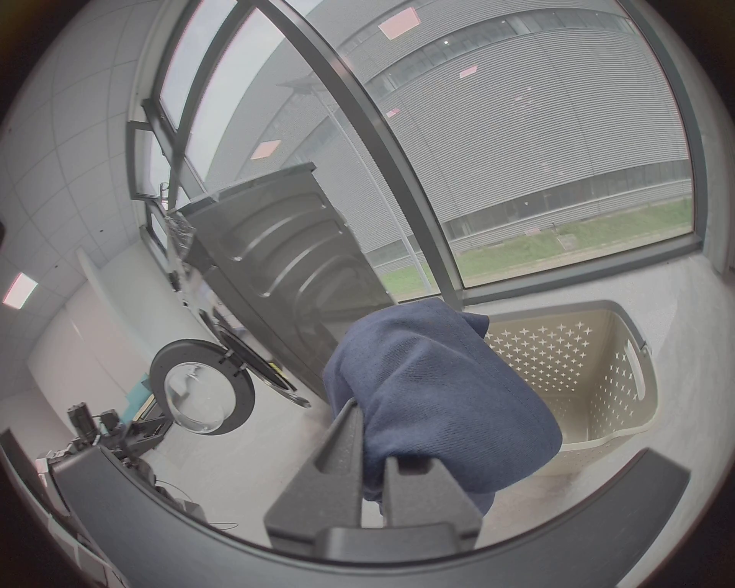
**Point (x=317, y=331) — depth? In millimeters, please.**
410 mm

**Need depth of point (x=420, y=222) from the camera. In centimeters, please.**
70.9 cm

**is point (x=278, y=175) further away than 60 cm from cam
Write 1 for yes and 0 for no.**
0

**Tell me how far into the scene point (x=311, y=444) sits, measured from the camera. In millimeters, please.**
714 mm

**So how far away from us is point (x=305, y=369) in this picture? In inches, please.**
14.6 in

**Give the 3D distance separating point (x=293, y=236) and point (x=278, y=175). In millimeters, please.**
157 mm

